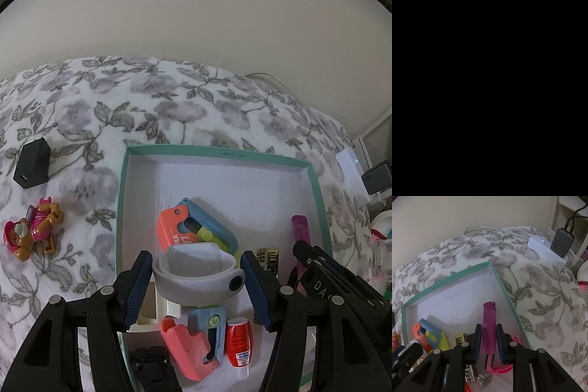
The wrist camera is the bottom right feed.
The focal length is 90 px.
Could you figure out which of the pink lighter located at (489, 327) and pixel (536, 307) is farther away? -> Pixel (536, 307).
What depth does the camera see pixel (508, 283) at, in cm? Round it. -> 18 cm.
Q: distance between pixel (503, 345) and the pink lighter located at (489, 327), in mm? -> 47 mm.
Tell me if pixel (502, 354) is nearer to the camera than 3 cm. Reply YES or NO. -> NO.
